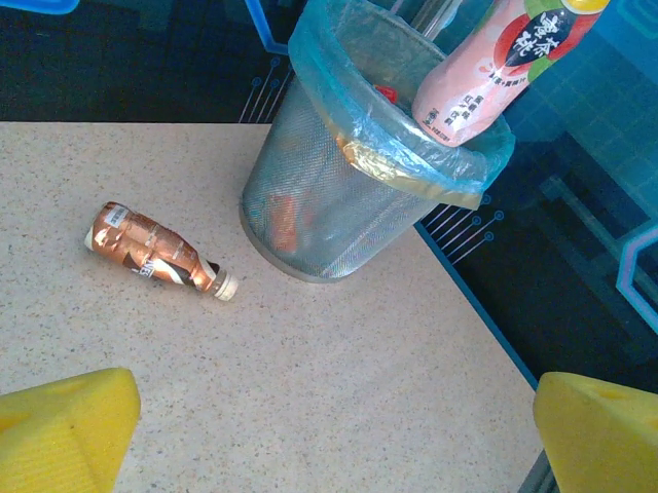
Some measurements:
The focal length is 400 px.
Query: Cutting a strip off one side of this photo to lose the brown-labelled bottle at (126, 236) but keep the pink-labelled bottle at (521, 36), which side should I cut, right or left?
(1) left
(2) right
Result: (1)
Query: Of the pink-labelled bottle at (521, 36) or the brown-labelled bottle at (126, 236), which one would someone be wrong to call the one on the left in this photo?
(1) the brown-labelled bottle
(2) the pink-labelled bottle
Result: (2)
